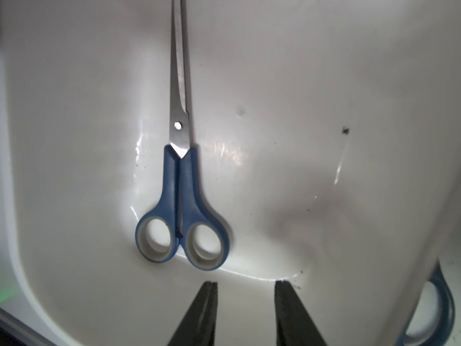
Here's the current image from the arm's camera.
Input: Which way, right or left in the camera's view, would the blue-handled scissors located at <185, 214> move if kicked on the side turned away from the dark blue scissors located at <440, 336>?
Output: right
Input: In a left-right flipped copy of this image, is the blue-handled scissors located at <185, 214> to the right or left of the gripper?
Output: right
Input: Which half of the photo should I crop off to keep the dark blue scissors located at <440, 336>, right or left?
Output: left
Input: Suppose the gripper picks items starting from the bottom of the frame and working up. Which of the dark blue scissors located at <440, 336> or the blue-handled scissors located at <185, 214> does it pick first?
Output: the dark blue scissors
